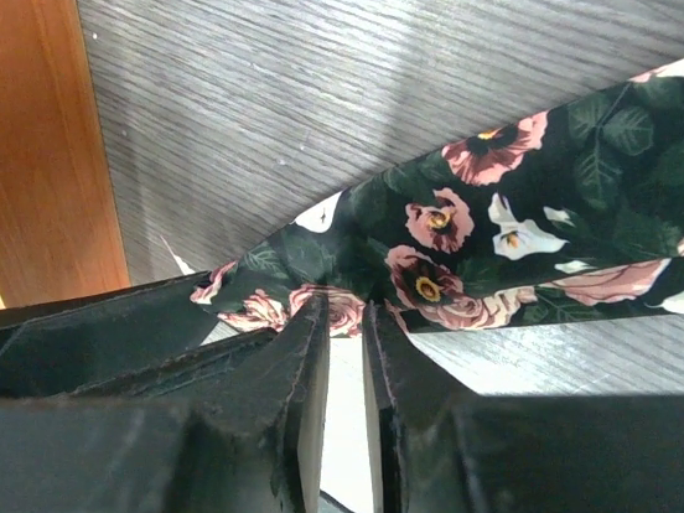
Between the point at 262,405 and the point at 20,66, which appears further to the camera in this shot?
the point at 20,66

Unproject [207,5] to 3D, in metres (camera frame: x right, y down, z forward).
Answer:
(-0.031, -0.058, 0.123)

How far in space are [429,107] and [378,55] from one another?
0.015 metres

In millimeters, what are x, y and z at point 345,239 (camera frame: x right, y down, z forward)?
(1, -4, 130)

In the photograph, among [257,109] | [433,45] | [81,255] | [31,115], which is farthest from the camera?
[81,255]

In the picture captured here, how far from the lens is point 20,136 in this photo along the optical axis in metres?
0.154

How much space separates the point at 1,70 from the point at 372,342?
11.9 cm

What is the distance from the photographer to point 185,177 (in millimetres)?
167

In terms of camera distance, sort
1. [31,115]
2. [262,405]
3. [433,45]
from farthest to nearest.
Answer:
[31,115] > [433,45] > [262,405]

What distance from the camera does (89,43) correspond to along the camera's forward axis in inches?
6.11

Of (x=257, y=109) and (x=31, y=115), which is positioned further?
(x=31, y=115)

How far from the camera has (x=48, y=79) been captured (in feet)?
0.500

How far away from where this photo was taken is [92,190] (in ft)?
0.617

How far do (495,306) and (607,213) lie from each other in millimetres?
36

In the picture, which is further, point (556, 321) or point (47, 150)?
point (47, 150)

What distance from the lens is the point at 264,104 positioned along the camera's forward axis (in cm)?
13.1

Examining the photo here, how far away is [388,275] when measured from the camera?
0.128 metres

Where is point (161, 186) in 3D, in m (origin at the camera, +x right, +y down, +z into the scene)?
(-0.059, -0.023, 0.177)

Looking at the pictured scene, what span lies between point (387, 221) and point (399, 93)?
2.8cm

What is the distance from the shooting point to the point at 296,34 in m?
0.114

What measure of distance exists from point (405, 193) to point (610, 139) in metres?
0.042

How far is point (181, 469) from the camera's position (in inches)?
1.37

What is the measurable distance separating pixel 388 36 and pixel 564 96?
3.5 cm
